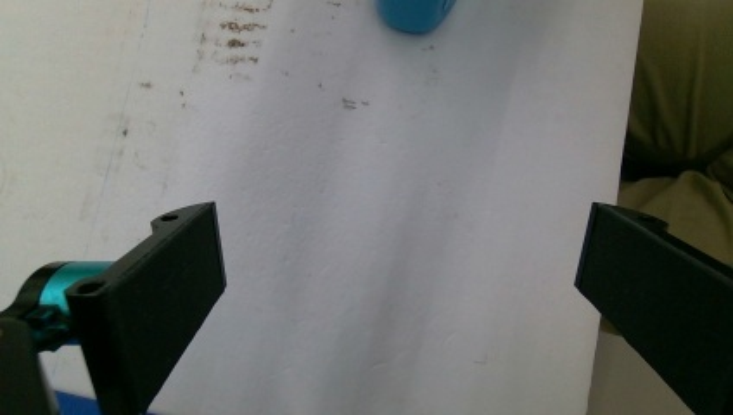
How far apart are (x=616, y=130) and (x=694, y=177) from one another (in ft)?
0.753

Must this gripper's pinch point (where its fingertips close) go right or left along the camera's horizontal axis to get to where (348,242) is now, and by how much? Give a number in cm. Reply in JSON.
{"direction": "left", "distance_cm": 2.0}

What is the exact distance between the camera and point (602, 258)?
0.090 meters

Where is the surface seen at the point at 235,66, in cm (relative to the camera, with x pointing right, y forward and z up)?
(-8.0, 22.8, 8.6)

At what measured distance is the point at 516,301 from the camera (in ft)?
0.686

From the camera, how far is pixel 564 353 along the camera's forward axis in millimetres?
205

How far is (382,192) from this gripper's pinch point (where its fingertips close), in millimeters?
105

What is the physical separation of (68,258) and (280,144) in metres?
0.141

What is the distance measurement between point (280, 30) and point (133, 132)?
10.9 cm

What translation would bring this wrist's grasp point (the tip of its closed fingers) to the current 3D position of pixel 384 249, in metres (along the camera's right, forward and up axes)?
(0.001, 0.100, -0.017)

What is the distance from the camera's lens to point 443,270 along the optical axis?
0.695 ft

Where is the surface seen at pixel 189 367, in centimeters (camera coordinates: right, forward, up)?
(-10.0, 21.0, -9.0)

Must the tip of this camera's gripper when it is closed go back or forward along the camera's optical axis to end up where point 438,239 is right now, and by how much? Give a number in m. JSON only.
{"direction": "forward", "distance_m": 0.100}

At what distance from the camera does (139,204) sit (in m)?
0.221

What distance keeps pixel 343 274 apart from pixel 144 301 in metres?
0.151

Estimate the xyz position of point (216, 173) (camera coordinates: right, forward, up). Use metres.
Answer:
(-0.088, 0.221, 0.020)

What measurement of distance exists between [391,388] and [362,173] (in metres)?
0.121

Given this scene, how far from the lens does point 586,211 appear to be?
0.213 m

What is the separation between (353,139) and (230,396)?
16.1cm

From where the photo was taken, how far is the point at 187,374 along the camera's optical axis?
210 millimetres

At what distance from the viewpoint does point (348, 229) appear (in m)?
0.216

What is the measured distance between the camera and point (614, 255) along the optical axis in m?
0.086
